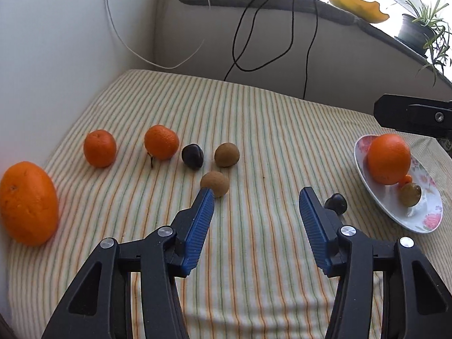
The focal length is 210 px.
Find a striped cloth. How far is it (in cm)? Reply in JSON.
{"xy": [256, 291], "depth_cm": 12.5}
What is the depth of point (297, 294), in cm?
12.8
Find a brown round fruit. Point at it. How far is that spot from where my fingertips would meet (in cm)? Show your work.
Where the fingertips would meet: pixel (256, 192), depth ≈ 13.1 cm
Brown round fruit: pixel (215, 181), depth ≈ 17.8 cm
Ahead = object depth - fingertip depth = 17.8 - 13.1 = 4.7 cm
Right of the fingertips ≈ -3.7 cm
Down from the fingertips ≈ 0.3 cm
Straight-line distance = √(ahead² + right² + down²) = √(4.7² + (-3.7)² + 0.3²) = 6.0 cm
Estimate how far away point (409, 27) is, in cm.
45.8
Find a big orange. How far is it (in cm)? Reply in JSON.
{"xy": [388, 155], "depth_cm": 21.8}
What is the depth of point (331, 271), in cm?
6.2
